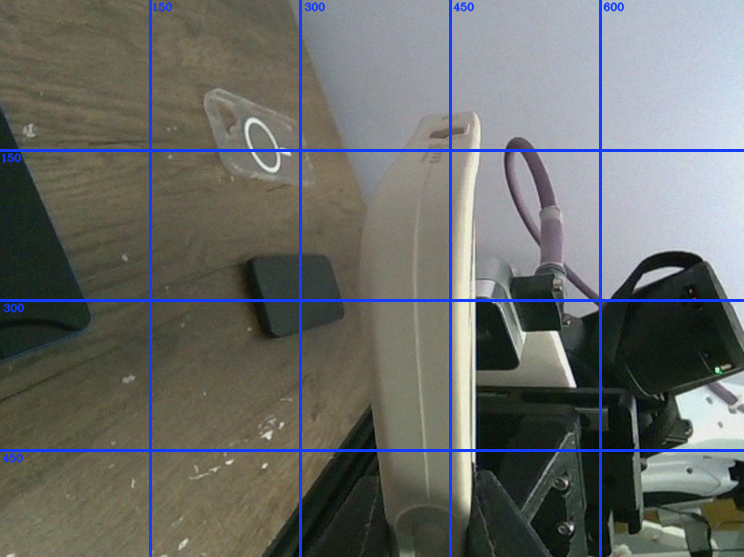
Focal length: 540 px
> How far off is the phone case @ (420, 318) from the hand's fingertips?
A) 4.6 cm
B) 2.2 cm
A
